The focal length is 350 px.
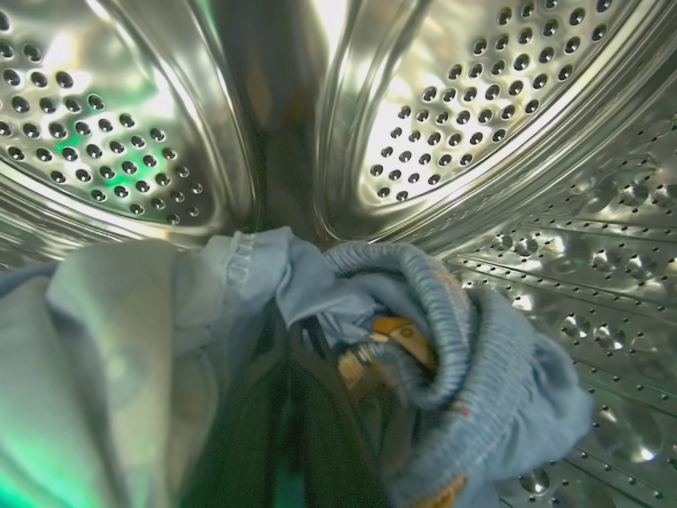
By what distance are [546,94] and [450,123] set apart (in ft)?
0.21

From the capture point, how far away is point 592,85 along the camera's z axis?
0.23 m

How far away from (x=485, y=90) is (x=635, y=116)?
0.289 feet

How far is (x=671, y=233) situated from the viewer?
0.19 meters

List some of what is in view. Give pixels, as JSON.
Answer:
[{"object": "light blue clothes", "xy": [128, 339]}]

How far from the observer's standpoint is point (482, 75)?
231 millimetres

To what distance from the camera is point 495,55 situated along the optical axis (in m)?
0.22

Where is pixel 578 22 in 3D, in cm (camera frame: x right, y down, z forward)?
(14.4, -13.9, 21.4)

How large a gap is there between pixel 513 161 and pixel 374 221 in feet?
0.36

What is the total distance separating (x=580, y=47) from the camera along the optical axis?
0.726ft

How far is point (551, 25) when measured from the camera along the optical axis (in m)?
0.22

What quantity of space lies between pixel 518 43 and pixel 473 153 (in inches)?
2.93

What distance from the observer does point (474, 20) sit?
0.21 m

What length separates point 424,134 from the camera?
0.25 m

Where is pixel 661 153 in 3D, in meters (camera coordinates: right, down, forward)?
(0.185, -0.058, 0.211)
